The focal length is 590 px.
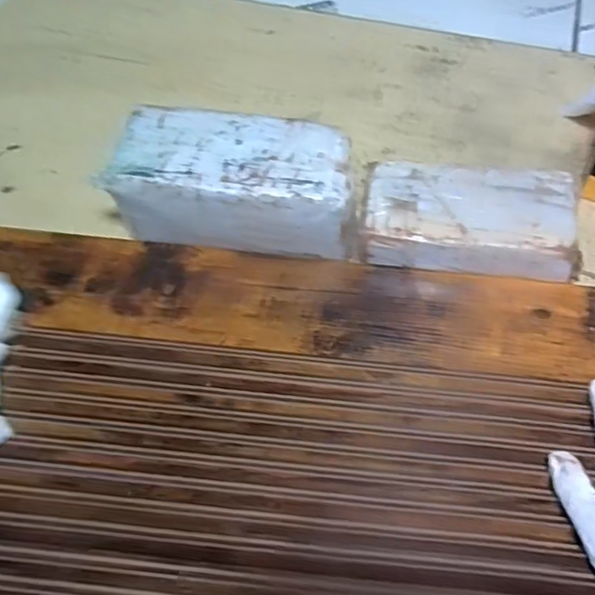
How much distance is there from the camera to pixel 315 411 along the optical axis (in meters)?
0.48

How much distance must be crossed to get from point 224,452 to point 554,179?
396 millimetres

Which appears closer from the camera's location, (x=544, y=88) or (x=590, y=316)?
(x=590, y=316)

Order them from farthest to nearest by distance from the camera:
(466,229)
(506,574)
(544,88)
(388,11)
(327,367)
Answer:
(388,11)
(544,88)
(466,229)
(327,367)
(506,574)

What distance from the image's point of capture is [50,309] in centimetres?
58.9

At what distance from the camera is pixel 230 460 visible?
1.516ft

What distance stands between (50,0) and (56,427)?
636mm

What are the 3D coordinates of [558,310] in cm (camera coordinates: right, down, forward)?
(24.9, 1.2, 52.7)

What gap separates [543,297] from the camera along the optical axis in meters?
0.54

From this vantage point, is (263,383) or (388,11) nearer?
(263,383)

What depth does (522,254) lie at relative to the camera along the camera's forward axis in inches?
20.60

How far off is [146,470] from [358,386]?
0.17 metres

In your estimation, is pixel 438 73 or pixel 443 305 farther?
pixel 438 73

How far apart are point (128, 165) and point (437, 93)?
0.39 meters

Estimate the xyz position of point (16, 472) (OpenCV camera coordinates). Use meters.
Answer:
(-0.199, 0.129, 0.469)

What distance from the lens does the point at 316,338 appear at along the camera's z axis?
1.782 ft

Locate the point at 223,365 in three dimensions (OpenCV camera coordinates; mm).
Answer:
(-56, 57, 504)

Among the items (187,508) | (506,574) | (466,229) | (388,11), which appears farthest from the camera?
(388,11)

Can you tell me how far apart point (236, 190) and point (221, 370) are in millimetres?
159

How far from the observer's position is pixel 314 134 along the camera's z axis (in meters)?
0.56

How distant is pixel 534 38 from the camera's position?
31.59 inches

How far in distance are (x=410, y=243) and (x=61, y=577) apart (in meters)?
0.37

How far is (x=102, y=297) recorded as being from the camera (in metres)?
0.59
